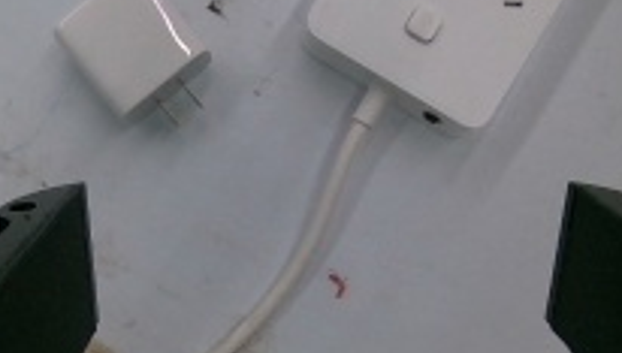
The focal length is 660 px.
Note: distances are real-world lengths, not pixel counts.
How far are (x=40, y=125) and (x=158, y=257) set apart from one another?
81 mm

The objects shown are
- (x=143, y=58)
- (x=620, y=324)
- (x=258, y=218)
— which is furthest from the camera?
(x=258, y=218)

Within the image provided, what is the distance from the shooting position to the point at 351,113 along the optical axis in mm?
300

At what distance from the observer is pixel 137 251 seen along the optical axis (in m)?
0.29

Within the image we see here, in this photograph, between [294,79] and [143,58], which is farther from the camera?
[294,79]

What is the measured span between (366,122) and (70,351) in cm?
20.7

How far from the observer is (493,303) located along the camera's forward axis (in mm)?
299

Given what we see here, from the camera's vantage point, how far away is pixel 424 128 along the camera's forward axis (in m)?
0.30

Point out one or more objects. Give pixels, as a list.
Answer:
- cord [291, 270]

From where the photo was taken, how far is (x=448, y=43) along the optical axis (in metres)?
0.27

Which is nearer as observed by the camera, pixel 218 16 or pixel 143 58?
pixel 143 58

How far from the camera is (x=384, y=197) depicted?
29.9 centimetres

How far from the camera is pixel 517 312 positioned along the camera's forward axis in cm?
30.0

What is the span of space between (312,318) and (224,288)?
0.04m

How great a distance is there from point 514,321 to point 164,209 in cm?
16.6

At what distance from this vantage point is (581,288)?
0.351ft

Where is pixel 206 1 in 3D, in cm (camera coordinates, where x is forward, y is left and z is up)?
(30.1, 4.8, 7.9)

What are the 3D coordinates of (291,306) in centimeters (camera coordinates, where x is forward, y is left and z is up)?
(29.4, 0.9, -5.9)
